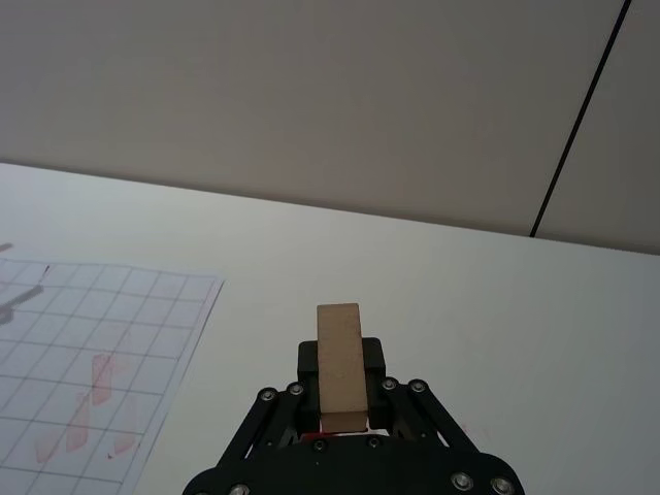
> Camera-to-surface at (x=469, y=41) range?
0.321 meters
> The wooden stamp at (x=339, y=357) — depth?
0.152 meters
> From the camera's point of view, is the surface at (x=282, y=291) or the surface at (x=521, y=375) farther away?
The surface at (x=282, y=291)
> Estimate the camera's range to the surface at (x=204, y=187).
0.457 meters
